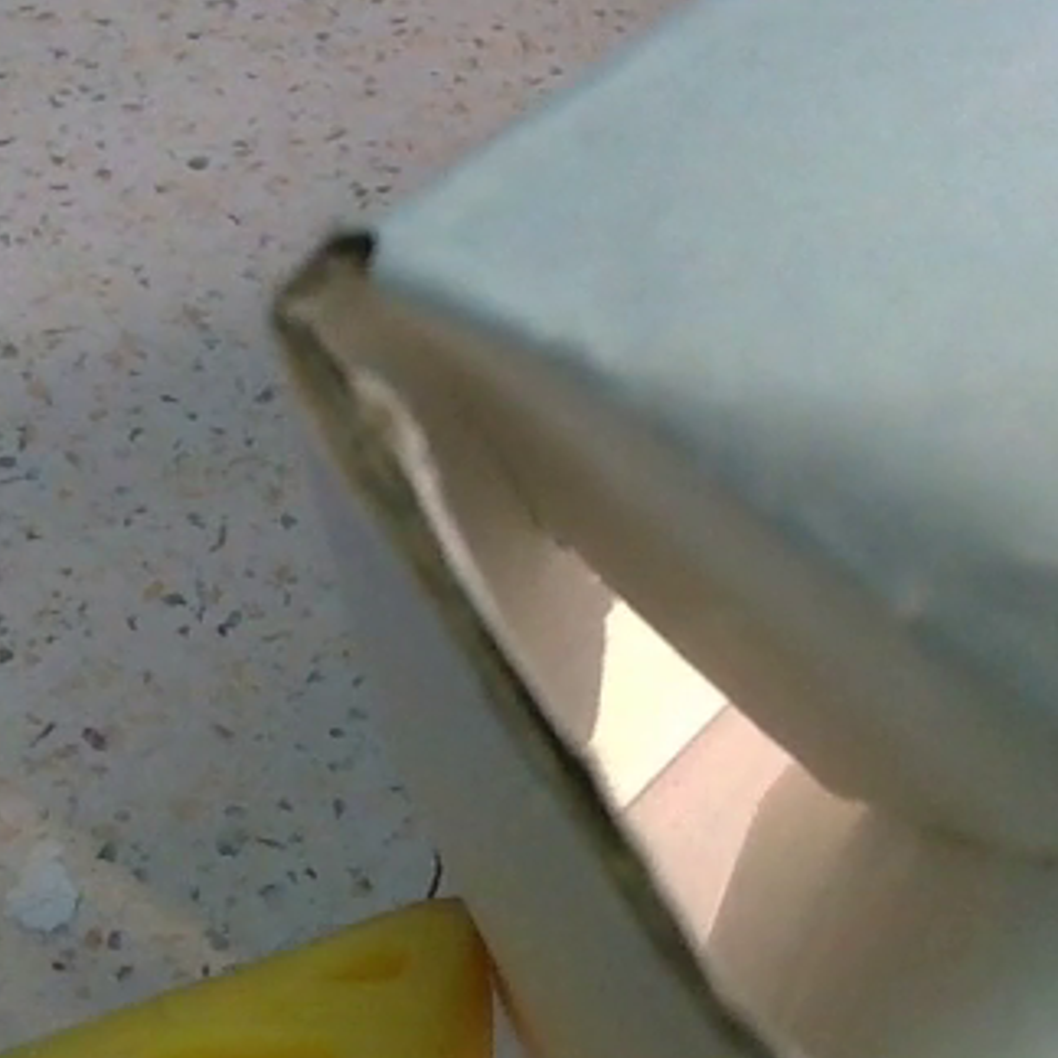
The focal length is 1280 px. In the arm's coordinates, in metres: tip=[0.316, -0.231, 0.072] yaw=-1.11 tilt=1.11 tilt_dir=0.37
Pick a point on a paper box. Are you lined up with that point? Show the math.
Paper box: at (932, 377)
Where the gripper would land if lowered straight down: (618, 971)
Error right in the picture ≈ 0.004 m
Error up in the picture ≈ 0.010 m
Picture right, in the arm's axes = (cos(yaw), sin(yaw)) = (cos(-1.11), sin(-1.11)) = (0.445, -0.896)
Picture up, in the arm's axes = (-sin(yaw), cos(yaw)) = (0.896, 0.445)
Move = error right * picture right + error up * picture up = 0.004 * (0.445, -0.896) + 0.010 * (0.896, 0.445) = (0.011, 0.001) m
Goal = tip + move = (0.316, -0.231) + (0.011, 0.001) = (0.327, -0.230) m
Distance to move = sqrt(0.011^2 + 0.001^2) = 0.011 m
Lined up (within 0.02 m)? 0.011 < 0.02, so yes
